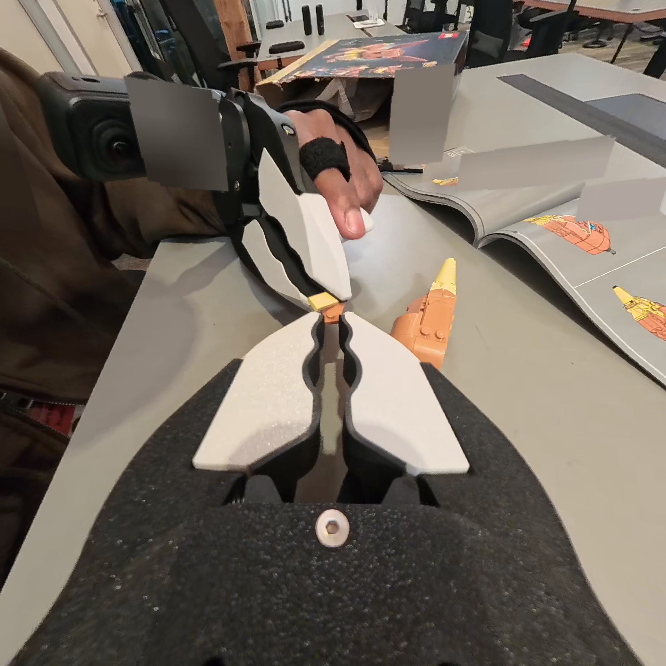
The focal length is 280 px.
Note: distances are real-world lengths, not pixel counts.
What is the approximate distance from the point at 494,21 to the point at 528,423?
2.494 m

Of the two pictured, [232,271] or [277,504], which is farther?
[232,271]

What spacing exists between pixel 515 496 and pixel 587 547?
4.92 inches

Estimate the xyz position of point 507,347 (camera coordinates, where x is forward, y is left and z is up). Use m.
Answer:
(0.197, -0.123, -0.010)

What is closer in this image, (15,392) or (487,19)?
(15,392)

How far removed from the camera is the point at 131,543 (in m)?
0.051

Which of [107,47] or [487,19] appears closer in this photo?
[487,19]

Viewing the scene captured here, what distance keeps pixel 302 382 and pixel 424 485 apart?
0.141ft

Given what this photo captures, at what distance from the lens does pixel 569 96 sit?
45.4 cm

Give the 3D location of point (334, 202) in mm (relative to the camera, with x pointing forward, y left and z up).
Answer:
(152, -1, 71)

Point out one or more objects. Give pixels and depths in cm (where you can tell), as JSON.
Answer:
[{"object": "open instruction booklet", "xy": [540, 230], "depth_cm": 22.2}, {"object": "grey table", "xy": [522, 414], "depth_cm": 16.9}, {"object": "small orange plate", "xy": [332, 313]}]

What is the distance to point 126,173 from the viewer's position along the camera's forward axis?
0.163 meters

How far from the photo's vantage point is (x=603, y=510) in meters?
0.138

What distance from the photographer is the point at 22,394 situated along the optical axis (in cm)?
20.8

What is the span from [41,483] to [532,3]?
3.123 meters

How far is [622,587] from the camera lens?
12.1cm

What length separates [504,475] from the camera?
6.3 centimetres

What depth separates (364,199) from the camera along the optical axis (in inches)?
7.43
